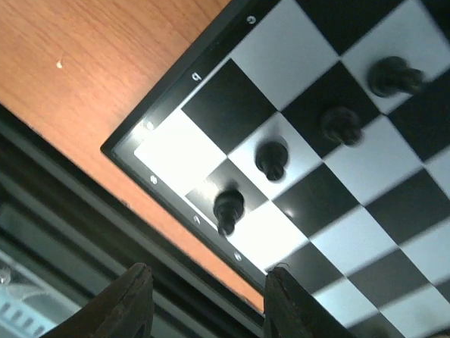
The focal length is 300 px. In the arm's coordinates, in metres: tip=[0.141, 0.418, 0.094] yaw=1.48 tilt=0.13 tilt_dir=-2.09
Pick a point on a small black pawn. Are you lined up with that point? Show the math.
Small black pawn: pixel (392, 76)
Where the gripper would land: (225, 201)
Gap right in the picture: about 0.063 m
Gap up in the picture: about 0.060 m
Picture right, in the arm's axes = (cos(yaw), sin(yaw)) = (cos(1.48), sin(1.48)) = (0.091, 0.996)
Picture up, in the arm's axes = (-sin(yaw), cos(yaw)) = (-0.996, 0.091)
Move = gap right * picture right + gap up * picture up = 0.063 * (0.091, 0.996) + 0.060 * (-0.996, 0.091) = (-0.054, 0.068) m
Goal = tip + move = (0.141, 0.418) + (-0.054, 0.068) = (0.087, 0.486) m
Length of the move = sqrt((-0.054)^2 + 0.068^2) = 0.087 m
Lined up (within 0.02 m)? 0.087 >= 0.02, so no
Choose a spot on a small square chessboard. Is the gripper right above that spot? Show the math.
Small square chessboard: pixel (295, 128)
Where the gripper would land: (225, 201)
Gap right in the picture: about 0.031 m
Gap up in the picture: about 0.037 m
Picture right, in the arm's axes = (cos(yaw), sin(yaw)) = (cos(1.48), sin(1.48)) = (0.091, 0.996)
Picture up, in the arm's axes = (-sin(yaw), cos(yaw)) = (-0.996, 0.091)
Move = gap right * picture right + gap up * picture up = 0.031 * (0.091, 0.996) + 0.037 * (-0.996, 0.091) = (-0.034, 0.034) m
Goal = tip + move = (0.141, 0.418) + (-0.034, 0.034) = (0.107, 0.452) m
Length of the move = sqrt((-0.034)^2 + 0.034^2) = 0.048 m
Lined up (within 0.02 m)? 0.048 >= 0.02, so no
